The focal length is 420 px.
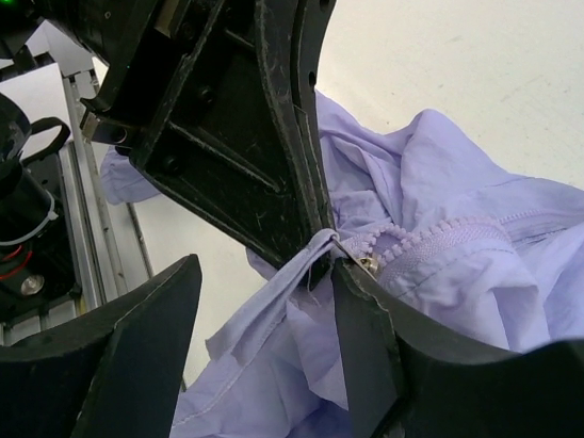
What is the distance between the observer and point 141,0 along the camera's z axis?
143 millimetres

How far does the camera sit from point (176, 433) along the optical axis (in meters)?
0.25

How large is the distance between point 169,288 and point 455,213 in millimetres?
210

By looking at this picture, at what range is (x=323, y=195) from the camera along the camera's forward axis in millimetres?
157

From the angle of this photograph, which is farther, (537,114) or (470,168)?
(537,114)

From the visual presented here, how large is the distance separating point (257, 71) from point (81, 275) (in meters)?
0.28

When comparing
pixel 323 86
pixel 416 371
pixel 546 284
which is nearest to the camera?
pixel 416 371

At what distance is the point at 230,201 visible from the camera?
0.524 ft

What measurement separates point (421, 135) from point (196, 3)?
21.8cm

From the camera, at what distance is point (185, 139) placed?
0.16 m

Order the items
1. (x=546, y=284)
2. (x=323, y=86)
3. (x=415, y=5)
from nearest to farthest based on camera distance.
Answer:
(x=546, y=284), (x=323, y=86), (x=415, y=5)

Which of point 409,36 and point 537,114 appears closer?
point 537,114

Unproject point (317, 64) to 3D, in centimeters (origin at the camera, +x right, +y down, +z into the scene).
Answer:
(1.0, -6.4, 17.5)

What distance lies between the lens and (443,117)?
12.64 inches

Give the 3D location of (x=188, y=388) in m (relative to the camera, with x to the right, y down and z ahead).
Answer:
(-0.072, 0.118, 0.287)

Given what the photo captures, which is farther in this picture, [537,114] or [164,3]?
[537,114]

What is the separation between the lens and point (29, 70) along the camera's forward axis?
1.935ft

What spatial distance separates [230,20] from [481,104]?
1.176ft

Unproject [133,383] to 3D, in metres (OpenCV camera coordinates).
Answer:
(-0.033, 0.034, 0.086)

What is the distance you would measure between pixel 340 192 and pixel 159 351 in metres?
0.25

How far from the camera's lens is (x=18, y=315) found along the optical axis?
335 mm

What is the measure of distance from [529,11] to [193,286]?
573 mm

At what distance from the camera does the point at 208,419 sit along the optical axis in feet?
0.85
